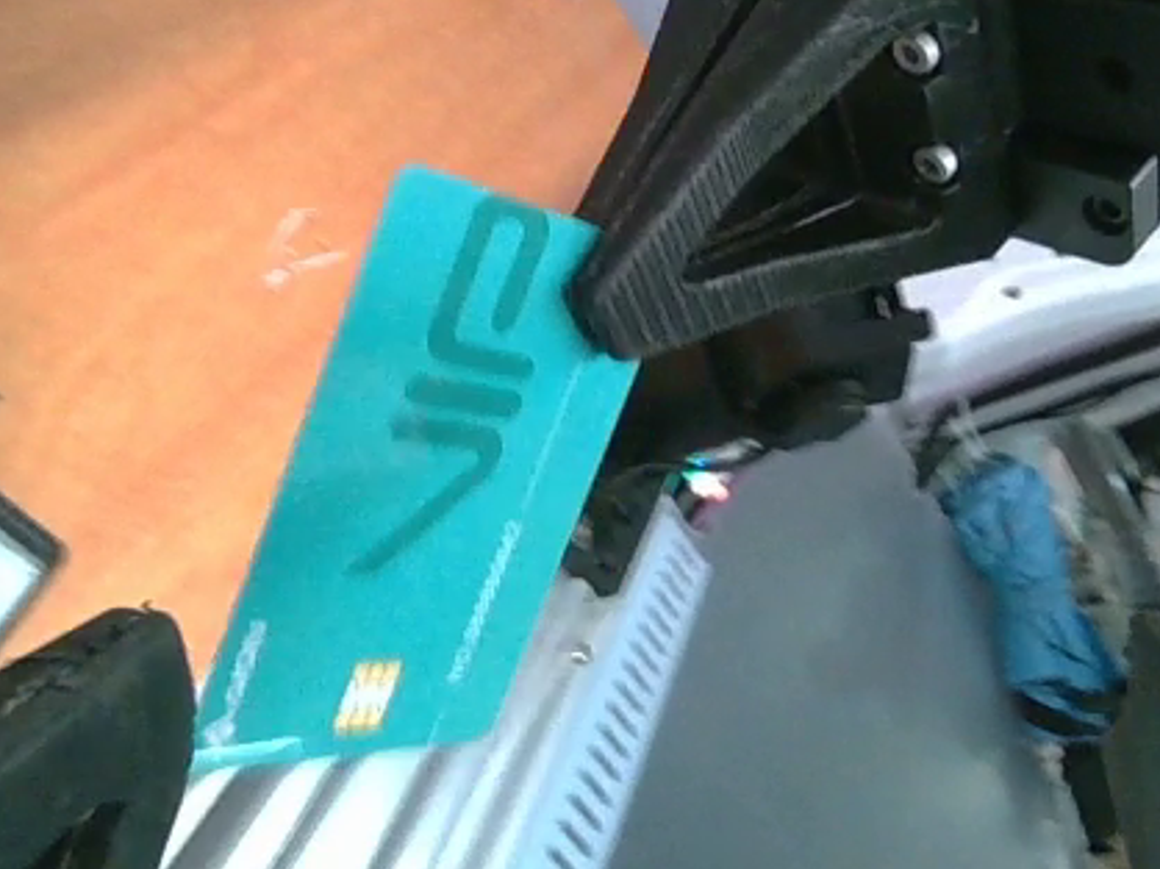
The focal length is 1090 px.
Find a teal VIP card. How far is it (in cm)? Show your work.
Location: (462, 420)
Edges: (335, 754), (539, 211)
Size in the image = sqrt((539 - 335)^2 + (754 - 211)^2) = 580 px
True size ≈ 8.2 cm
Depth = focal length * true size / size in the image = 1090 * 8.2 / 580 = 15.4 cm
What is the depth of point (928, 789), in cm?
63.3
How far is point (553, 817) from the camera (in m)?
0.388
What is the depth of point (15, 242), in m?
0.306
